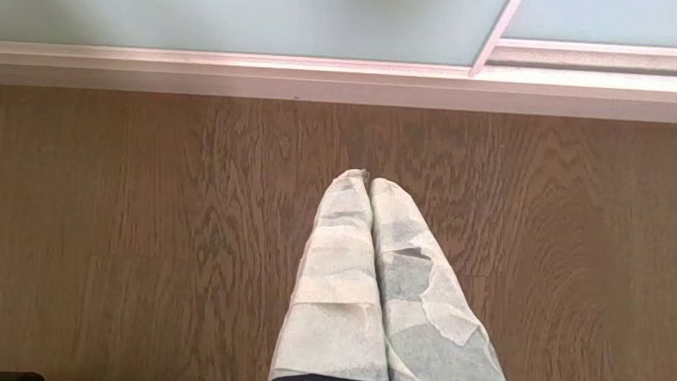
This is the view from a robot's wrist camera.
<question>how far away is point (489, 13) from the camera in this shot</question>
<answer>In this image, the depth of point (489, 13) is roughly 56.6 centimeters.</answer>
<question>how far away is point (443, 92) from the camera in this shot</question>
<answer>In this image, the depth of point (443, 92) is roughly 70.7 centimeters.</answer>
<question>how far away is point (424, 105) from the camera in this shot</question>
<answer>In this image, the depth of point (424, 105) is roughly 72.8 centimeters.</answer>
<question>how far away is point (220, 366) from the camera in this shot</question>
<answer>In this image, the depth of point (220, 366) is roughly 63.8 centimeters.</answer>
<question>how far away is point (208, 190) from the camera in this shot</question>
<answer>In this image, the depth of point (208, 190) is roughly 69.6 centimeters.</answer>
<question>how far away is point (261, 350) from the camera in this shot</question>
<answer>In this image, the depth of point (261, 350) is roughly 64.8 centimeters.</answer>
